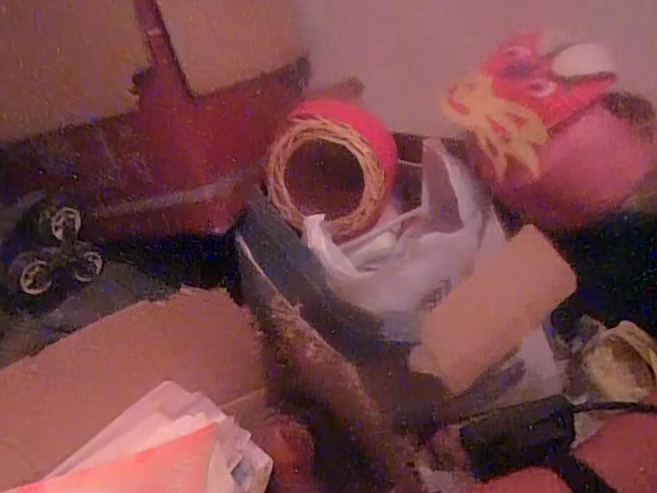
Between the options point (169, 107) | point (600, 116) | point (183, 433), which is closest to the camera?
point (600, 116)

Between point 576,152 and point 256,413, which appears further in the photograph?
point 256,413

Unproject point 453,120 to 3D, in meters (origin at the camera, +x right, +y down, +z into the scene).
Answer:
(0.122, -0.122, 0.525)

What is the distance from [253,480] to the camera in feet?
1.498

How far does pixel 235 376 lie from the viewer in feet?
2.003

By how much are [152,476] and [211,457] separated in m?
0.072

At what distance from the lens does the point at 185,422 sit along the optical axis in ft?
1.987

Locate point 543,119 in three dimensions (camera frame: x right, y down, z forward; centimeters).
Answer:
(19.1, -11.2, 47.7)

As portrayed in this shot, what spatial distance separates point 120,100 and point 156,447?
364 millimetres

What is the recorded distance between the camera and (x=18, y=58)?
56.9 cm

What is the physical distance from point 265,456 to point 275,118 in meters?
0.312

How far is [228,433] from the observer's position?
550mm

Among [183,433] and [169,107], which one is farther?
[183,433]

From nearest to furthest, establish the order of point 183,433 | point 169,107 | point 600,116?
point 600,116 < point 169,107 < point 183,433

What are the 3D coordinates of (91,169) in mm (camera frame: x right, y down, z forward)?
(-260, -85, 601)

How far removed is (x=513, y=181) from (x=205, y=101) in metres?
0.312

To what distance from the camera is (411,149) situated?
2.293ft

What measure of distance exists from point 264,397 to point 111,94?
0.363m

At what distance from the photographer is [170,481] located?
1.700ft

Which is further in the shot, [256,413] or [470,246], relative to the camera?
[256,413]

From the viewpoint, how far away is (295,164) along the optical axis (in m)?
0.569

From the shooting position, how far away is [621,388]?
0.689m
